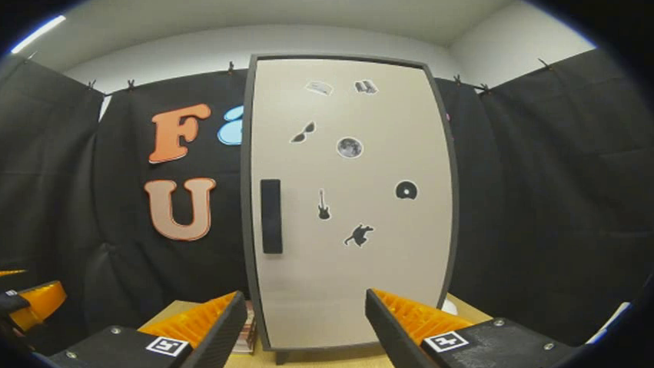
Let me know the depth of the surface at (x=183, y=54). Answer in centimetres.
Its depth is about 155.7 centimetres.
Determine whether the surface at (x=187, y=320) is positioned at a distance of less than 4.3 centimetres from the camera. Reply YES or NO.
NO
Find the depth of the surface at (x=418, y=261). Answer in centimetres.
Around 43.3 centimetres.
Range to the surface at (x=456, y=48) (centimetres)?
Somewhere near 204.6 centimetres.
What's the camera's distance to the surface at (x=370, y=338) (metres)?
The depth is 0.428 metres.
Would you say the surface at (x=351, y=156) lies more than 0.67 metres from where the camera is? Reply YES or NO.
NO
